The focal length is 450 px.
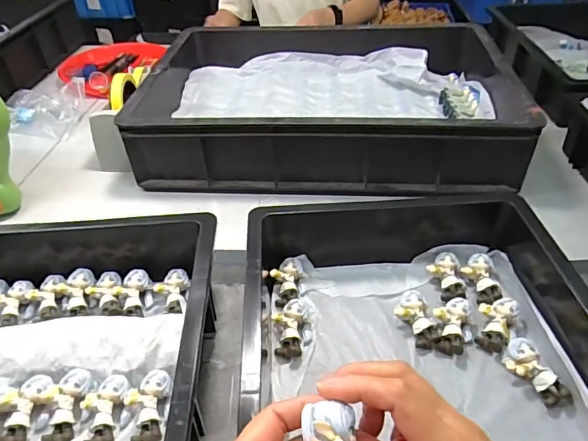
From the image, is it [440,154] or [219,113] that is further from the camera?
[219,113]

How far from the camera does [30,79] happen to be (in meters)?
0.987

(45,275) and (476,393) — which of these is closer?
(476,393)

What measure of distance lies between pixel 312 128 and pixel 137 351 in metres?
0.351

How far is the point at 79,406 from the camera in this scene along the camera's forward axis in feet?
1.337

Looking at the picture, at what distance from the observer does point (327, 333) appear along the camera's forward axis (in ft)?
1.562

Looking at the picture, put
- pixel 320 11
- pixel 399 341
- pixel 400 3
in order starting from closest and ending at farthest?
pixel 399 341, pixel 320 11, pixel 400 3

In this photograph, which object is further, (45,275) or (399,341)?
(45,275)

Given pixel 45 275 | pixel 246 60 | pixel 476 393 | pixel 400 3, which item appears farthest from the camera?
pixel 400 3

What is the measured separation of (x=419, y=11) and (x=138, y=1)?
1.356 m

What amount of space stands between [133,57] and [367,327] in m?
0.903

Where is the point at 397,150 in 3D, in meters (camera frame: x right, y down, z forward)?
(0.140, -0.095, 0.609)

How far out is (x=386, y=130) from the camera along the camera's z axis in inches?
23.27

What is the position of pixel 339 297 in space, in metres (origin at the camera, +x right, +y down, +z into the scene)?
(0.051, 0.088, 0.512)

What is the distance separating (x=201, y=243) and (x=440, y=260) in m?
0.271

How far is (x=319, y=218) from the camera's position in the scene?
61.2cm

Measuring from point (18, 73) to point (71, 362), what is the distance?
0.759m

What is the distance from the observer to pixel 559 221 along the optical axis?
0.591m

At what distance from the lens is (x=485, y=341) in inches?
17.74

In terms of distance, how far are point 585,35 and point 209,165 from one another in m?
0.890

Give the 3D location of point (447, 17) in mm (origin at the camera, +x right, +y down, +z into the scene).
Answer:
(710, -940, 2093)

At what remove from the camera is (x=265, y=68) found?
0.888 metres

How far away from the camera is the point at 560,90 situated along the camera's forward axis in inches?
28.52
